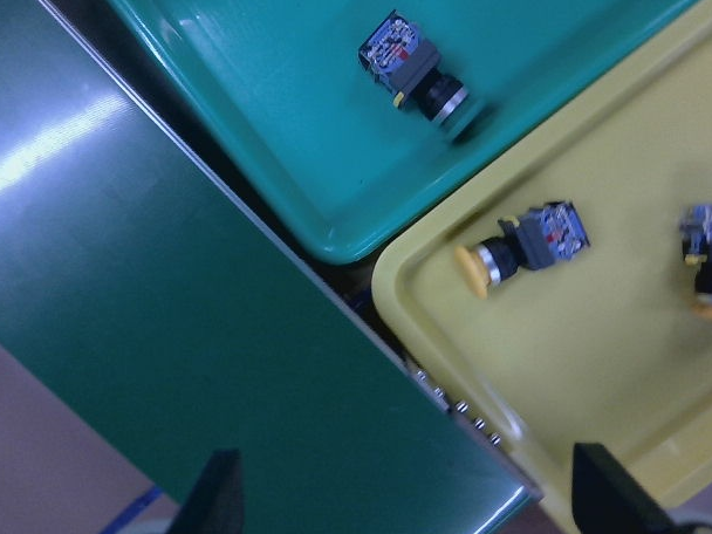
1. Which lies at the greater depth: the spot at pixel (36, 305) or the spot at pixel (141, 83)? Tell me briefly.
The spot at pixel (141, 83) is further.
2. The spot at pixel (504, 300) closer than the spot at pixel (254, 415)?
no
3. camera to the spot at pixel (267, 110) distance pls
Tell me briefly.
Somewhere near 34.6 cm.
